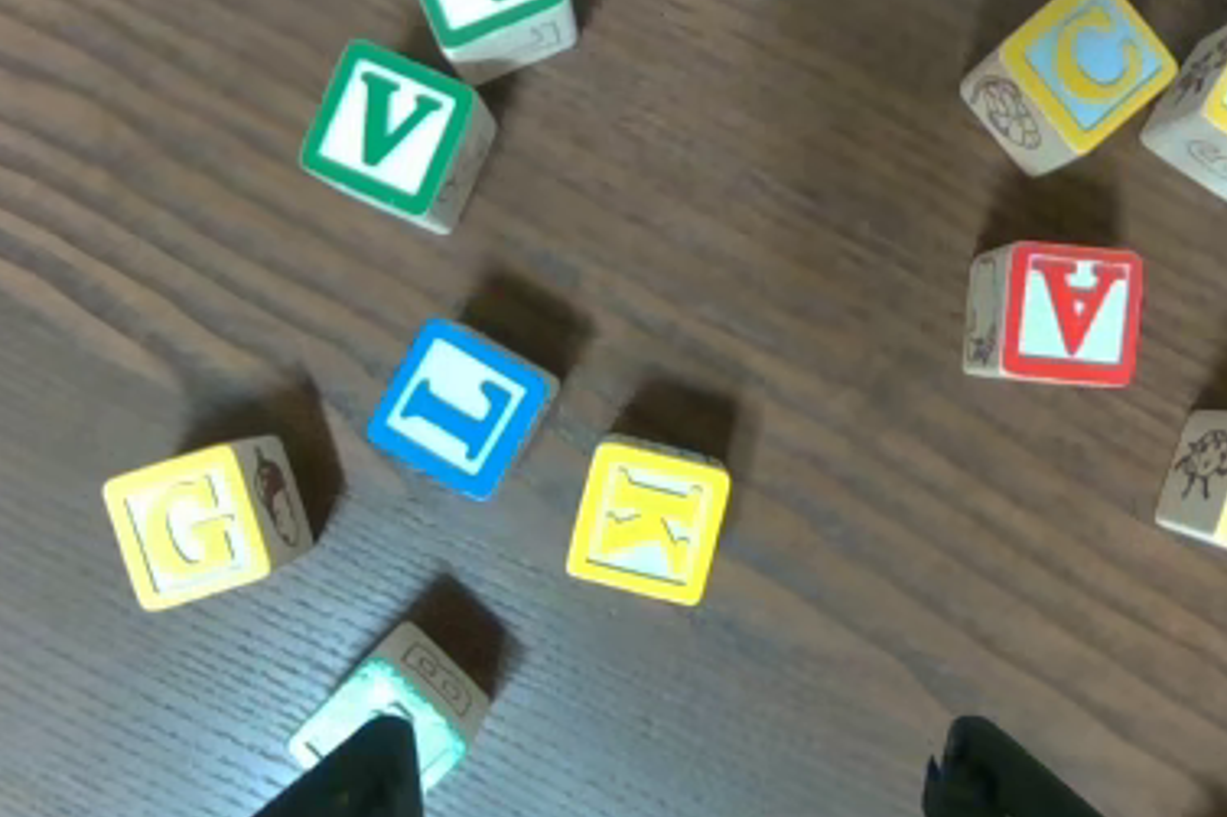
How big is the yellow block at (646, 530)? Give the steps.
Actual size ≈ 3.1 cm
Edge pixels: (631, 589), (668, 450)
Size in the image = √((668 - 631)² + (589 - 450)²) = 144 px
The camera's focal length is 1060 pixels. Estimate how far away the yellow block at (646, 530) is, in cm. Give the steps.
Depth = focal length · actual size / size in the image = 1060 · 3.1 / 144 = 22.8 cm
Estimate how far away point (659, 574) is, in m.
0.228
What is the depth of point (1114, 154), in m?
0.256
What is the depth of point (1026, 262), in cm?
22.7
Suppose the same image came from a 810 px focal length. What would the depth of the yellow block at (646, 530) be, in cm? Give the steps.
Depth = focal length · actual size / size in the image = 810 · 3.1 / 144 = 17.4 cm
